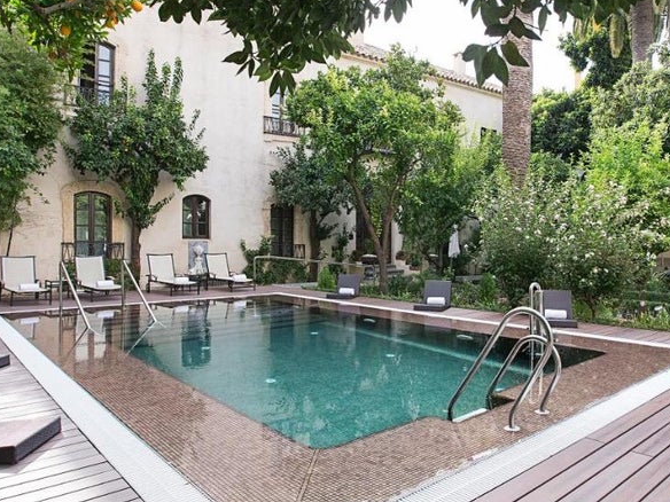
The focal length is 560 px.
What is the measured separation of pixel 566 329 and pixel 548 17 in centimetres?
721

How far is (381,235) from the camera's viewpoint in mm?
15984

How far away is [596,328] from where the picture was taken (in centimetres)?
840

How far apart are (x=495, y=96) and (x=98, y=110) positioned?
15890 millimetres

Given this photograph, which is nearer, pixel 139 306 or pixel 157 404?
pixel 157 404

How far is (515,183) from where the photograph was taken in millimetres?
13315

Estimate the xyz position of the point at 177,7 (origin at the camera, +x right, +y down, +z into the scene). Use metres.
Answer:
(-0.69, -1.08, 2.52)

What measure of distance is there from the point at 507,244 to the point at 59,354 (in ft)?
23.6

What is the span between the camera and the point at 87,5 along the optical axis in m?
4.45

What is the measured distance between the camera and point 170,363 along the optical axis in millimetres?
7387

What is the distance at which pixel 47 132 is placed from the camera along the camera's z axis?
1321cm

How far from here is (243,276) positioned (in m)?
15.5

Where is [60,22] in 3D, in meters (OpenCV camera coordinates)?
(-2.23, -1.87, 4.71)

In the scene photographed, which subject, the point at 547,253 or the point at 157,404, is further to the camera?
the point at 547,253

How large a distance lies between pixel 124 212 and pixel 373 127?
23.5 feet

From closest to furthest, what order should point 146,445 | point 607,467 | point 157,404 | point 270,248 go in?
point 607,467 < point 146,445 < point 157,404 < point 270,248

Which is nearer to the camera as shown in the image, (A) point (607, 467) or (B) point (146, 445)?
(A) point (607, 467)

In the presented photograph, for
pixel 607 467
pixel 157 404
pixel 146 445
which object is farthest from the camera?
pixel 157 404

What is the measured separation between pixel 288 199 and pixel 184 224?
10.4 feet

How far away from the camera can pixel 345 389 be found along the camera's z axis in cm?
638

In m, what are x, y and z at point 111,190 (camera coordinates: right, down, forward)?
(-5.79, -1.59, 15.07)

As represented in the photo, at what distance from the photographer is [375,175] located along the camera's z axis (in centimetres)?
1378

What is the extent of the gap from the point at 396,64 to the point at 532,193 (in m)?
6.06
